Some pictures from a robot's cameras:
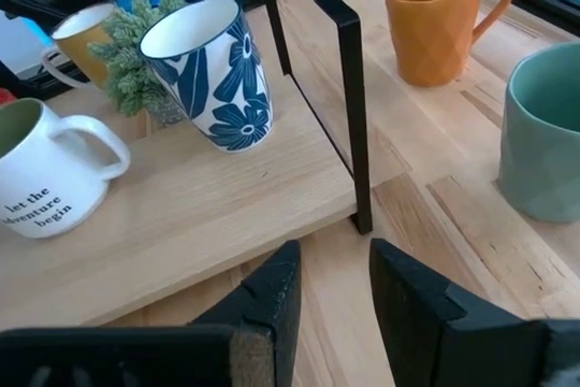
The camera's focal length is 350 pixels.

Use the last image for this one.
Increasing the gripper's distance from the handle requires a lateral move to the right.
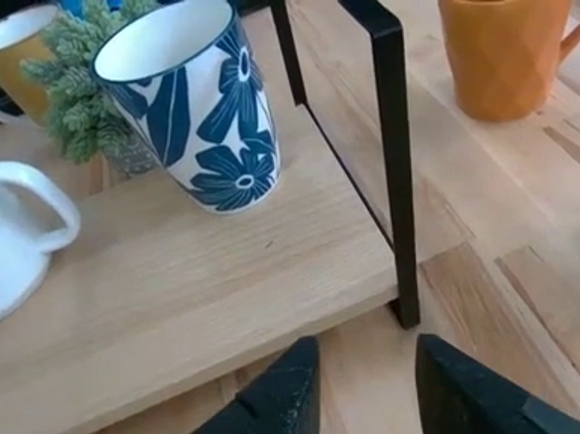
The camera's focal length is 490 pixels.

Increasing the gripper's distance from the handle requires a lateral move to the right.
